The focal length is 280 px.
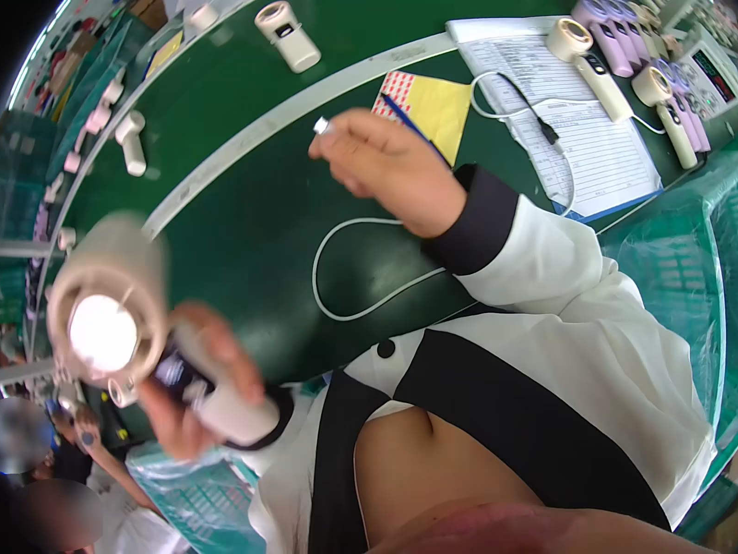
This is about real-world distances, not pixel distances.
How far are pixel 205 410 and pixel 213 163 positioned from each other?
0.34 metres

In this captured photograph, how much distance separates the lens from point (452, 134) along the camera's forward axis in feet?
0.92

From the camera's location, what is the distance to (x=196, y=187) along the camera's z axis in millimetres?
346

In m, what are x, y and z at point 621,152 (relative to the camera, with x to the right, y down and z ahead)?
(0.328, -0.169, 0.234)

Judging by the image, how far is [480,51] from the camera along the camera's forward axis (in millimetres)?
265

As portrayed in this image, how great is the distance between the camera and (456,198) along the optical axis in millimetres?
179

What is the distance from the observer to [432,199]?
16.8 centimetres

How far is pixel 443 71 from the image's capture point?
28.1cm

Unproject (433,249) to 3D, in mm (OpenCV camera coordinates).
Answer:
(53, -23, 233)

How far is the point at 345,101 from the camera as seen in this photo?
30.4 centimetres

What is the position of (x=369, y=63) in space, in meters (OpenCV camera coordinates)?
(-0.007, -0.283, 0.298)

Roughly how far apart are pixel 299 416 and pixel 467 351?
176mm

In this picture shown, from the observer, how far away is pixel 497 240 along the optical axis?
7.77 inches

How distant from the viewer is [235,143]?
33.2 cm

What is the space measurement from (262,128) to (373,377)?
0.33 meters
